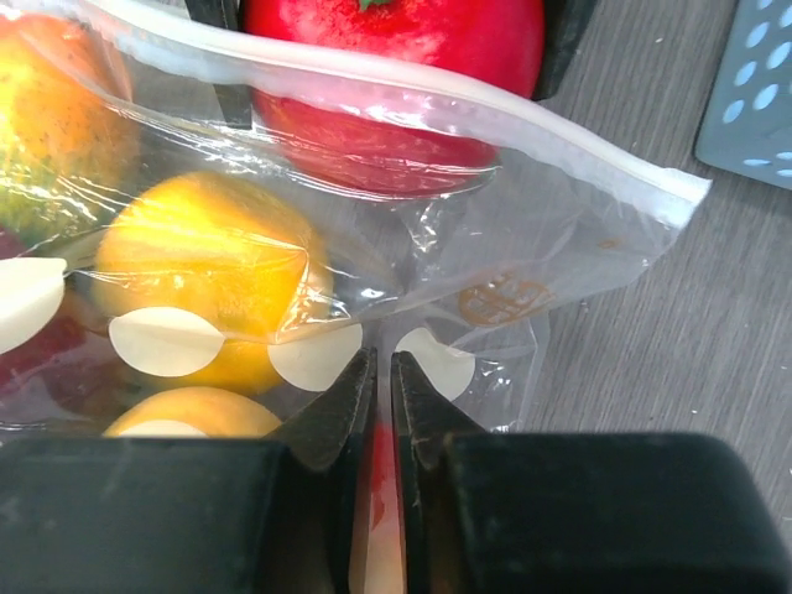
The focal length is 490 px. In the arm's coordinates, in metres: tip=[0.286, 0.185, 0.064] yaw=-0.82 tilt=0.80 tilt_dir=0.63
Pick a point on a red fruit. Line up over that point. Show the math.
Red fruit: pixel (396, 37)
Going straight down, the gripper lands at: (368, 334)
Gap right in the image ≈ 0.000 m
Gap up in the image ≈ 0.078 m
Image right, in the arm's axes = (cos(yaw), sin(yaw)) = (cos(-0.82), sin(-0.82)) = (0.682, -0.731)
Image up, in the arm's axes = (-sin(yaw), cos(yaw)) = (0.731, 0.682)
Move = gap right × image right + gap up × image up = 0.000 × (0.682, -0.731) + 0.078 × (0.731, 0.682) = (0.057, 0.053) m
Target = tip + move = (0.286, 0.185) + (0.057, 0.053) = (0.343, 0.238) m
Length of the move = √(0.057² + 0.053²) = 0.078 m
Lined up already (within 0.02 m)? 0.078 ≥ 0.02, so no
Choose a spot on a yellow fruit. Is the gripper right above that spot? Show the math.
Yellow fruit: pixel (198, 271)
Going straight down, the gripper lands at: (368, 334)
Gap right in the image ≈ -0.048 m
Gap up in the image ≈ 0.028 m
Image right, in the arm's axes = (cos(yaw), sin(yaw)) = (cos(-0.82), sin(-0.82)) = (0.682, -0.731)
Image up, in the arm's axes = (-sin(yaw), cos(yaw)) = (0.731, 0.682)
Move = gap right × image right + gap up × image up = -0.048 × (0.682, -0.731) + 0.028 × (0.731, 0.682) = (-0.012, 0.054) m
Target = tip + move = (0.286, 0.185) + (-0.012, 0.054) = (0.274, 0.239) m
Length of the move = √((-0.012)² + 0.054²) = 0.055 m
Lined up (within 0.02 m)? 0.055 ≥ 0.02, so no
